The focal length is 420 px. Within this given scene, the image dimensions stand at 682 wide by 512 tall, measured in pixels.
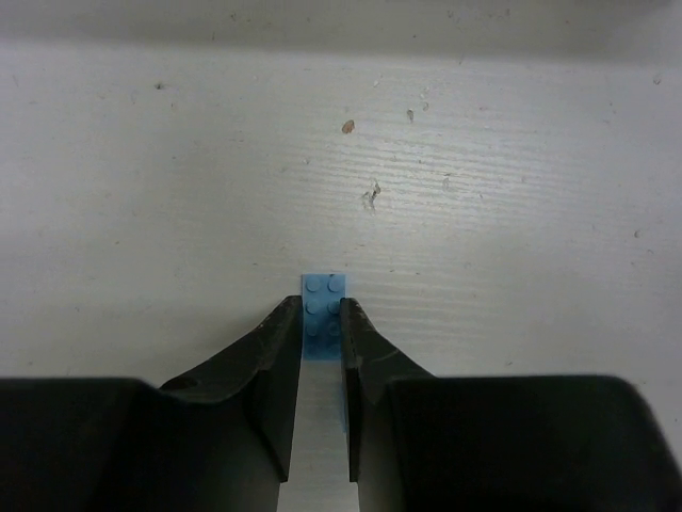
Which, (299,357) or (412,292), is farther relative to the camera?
(412,292)

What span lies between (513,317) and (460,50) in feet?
0.346

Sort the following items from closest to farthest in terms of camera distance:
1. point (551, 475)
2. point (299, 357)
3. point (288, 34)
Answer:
point (551, 475) < point (299, 357) < point (288, 34)

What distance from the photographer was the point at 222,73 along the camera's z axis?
15.2cm

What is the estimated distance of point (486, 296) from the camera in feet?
0.526

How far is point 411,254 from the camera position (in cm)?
15.8

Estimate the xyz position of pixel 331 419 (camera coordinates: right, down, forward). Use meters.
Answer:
(-0.004, 0.058, 0.154)

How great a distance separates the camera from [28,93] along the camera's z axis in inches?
5.72

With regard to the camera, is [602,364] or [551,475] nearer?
[551,475]

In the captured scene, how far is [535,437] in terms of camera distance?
31 mm

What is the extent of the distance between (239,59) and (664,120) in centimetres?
17.1

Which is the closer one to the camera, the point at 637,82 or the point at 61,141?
the point at 61,141

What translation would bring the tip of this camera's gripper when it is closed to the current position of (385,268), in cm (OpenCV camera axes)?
(2.1, -1.4, 0.7)

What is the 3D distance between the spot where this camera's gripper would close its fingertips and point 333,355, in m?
0.018

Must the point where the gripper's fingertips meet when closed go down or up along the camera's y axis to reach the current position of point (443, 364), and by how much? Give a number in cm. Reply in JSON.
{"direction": "down", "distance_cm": 2.3}

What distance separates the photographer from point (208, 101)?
0.151 metres

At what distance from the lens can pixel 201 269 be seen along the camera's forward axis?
0.493ft

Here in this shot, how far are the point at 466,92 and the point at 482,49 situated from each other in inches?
0.72

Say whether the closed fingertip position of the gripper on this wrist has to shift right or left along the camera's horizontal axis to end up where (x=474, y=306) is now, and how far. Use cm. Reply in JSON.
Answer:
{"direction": "right", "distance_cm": 5.6}

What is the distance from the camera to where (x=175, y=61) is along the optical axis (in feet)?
0.493

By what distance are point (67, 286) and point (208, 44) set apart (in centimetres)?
10.1

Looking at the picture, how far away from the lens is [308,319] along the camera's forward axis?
0.499 ft

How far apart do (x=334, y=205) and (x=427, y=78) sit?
6.1cm

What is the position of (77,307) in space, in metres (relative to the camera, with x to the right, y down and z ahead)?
(-0.094, 0.016, 0.146)

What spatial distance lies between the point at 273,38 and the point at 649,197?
0.529 ft

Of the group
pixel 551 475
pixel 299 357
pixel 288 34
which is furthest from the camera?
pixel 288 34

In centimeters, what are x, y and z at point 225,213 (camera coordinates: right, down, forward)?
(-4.3, -1.8, 15.1)
